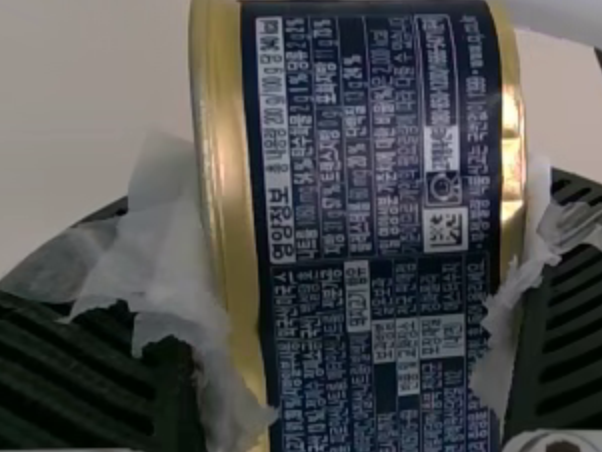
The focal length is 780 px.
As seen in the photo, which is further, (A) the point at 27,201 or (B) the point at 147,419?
(A) the point at 27,201

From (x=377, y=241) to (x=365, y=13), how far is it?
3.2cm

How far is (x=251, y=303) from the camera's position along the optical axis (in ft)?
0.37

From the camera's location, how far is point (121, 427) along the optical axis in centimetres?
8.7

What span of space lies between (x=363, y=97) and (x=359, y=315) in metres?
0.03

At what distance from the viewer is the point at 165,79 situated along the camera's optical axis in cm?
41.7

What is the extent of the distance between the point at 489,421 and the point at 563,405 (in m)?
0.04

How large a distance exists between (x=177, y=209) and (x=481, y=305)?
4.6 centimetres

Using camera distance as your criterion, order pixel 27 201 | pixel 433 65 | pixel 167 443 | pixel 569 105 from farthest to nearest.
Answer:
pixel 569 105 → pixel 27 201 → pixel 433 65 → pixel 167 443

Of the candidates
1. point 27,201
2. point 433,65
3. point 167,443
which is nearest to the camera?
point 167,443

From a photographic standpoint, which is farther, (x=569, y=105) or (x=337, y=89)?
(x=569, y=105)

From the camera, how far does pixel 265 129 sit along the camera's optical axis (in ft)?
0.35

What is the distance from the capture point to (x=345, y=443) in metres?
0.12

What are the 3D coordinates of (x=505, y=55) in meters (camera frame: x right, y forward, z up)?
(0.029, 0.108, 0.024)

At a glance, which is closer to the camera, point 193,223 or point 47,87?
point 193,223

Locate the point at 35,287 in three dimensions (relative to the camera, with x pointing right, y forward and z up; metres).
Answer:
(-0.033, 0.106, -0.008)

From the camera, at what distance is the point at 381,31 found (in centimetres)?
10.8

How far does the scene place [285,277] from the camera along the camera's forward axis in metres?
0.11

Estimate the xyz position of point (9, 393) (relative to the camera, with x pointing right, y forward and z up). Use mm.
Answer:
(-31, 92, -18)

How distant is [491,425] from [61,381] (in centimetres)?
6.3

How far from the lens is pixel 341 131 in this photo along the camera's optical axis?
0.354 feet

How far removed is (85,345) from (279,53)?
0.04 m

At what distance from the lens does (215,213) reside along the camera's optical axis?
11.0 cm
